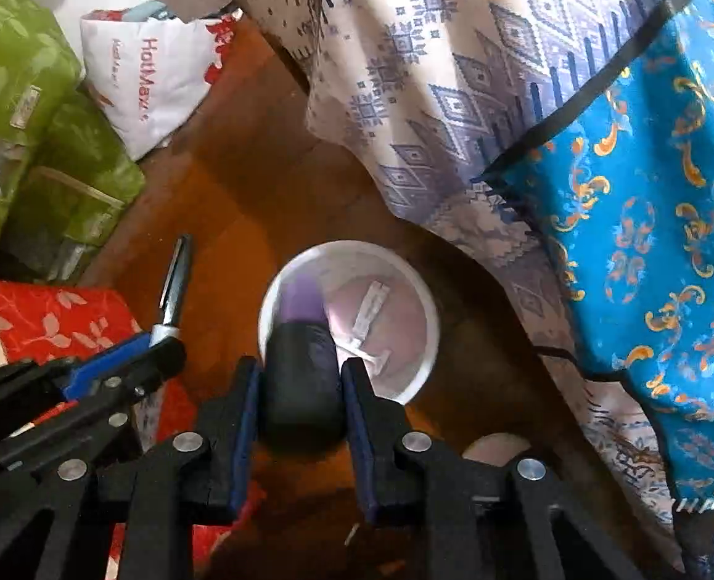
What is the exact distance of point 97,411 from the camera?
10.4 centimetres

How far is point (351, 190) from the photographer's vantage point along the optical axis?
1.939 ft

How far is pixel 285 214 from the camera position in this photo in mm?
612

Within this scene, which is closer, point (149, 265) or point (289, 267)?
point (289, 267)

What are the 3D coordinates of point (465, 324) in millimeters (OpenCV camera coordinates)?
(158, 50, 538)

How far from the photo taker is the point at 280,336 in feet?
0.389

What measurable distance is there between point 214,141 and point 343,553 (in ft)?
2.597

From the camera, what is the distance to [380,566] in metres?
0.526

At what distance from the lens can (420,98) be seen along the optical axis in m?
0.152

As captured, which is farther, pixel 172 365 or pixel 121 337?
pixel 121 337

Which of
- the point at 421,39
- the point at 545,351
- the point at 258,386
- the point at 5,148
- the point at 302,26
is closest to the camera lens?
the point at 258,386

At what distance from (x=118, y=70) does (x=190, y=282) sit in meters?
0.431

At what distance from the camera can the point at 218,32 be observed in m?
0.594

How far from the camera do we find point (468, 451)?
0.512 m

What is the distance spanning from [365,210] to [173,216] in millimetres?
372

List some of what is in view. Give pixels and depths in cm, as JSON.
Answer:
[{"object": "dark tube", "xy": [304, 369], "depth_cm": 10.9}]

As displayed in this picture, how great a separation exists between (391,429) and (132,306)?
0.741 meters

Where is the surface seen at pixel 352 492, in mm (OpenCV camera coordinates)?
(3, 327, 555)
